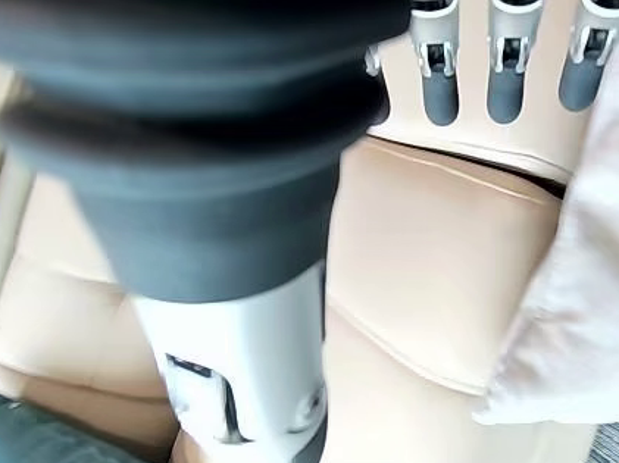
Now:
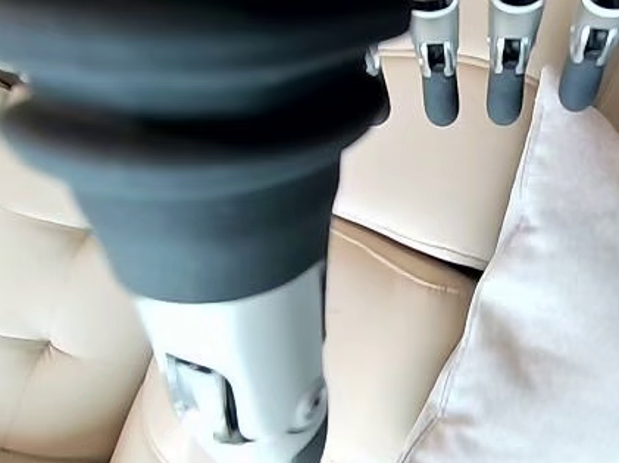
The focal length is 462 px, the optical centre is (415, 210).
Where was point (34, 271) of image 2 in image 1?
hidden
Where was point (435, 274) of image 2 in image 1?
[517, 184]
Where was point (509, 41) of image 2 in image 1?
on the gripper
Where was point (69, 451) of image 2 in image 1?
[152, 391]
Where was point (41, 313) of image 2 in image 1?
hidden
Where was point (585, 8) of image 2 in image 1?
on the gripper
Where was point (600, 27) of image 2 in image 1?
on the gripper
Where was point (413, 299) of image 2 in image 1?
[500, 210]
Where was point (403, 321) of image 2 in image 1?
[490, 231]
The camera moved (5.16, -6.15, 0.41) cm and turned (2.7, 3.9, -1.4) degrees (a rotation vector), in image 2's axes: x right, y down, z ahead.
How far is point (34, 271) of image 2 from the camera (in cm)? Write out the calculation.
Match in image 1: hidden, so can't triangulate
Depth ≈ 82.4 cm
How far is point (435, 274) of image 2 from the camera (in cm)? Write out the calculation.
Match in image 1: (517, 184)
Lens distortion: small
Corrected for the turn = (517, 184) rotated by (-2.7, -3.9, 1.4) degrees = (485, 208)
Shift in y = 208 − 274 = -66 px
Pixels from centre = 208 − 210 = -2 px
Depth = (focal length × move down − pixels from centre × move ahead) ÷ shift = (462 × (-6.15) − (-2) × 0.41) ÷ (-66) = (-2841.3 − (-0.82)) ÷ (-66) = -2840.48 ÷ (-66) = 43.0 cm
